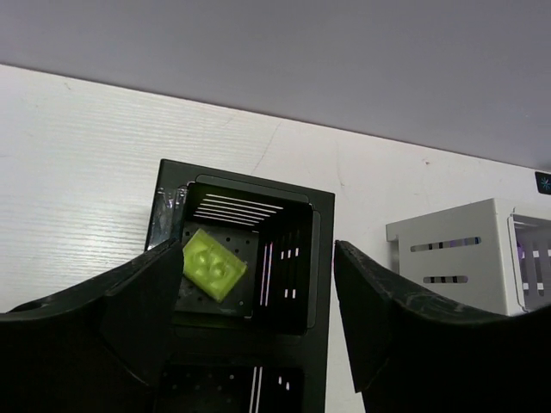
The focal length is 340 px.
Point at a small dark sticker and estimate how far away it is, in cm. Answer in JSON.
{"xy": [544, 181], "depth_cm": 49.7}
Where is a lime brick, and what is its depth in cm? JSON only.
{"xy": [213, 265], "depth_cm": 26.5}
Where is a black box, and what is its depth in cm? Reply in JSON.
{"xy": [250, 182], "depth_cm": 19.6}
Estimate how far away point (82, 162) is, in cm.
28.8
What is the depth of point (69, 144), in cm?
28.8
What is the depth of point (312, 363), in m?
0.184
